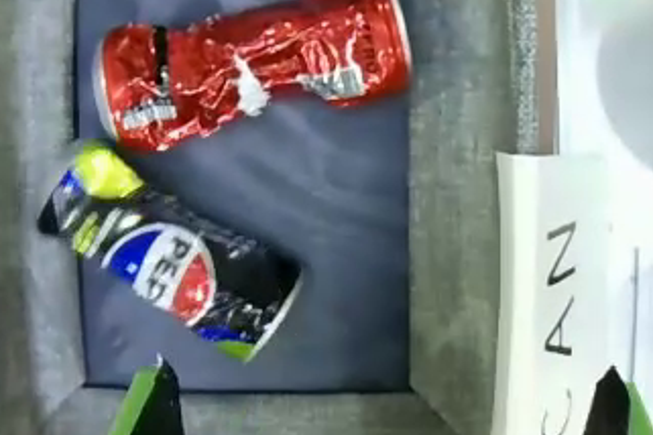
Query: What's the actual width across the dark can at (212,275)?
A. 34.4 cm
B. 8.2 cm
C. 4.0 cm
D. 16.8 cm
Result: C
Query: Whats the length of the dark can at (212,275)
A. 1.1 cm
B. 2.3 cm
C. 5.0 cm
D. 10.9 cm
Result: D
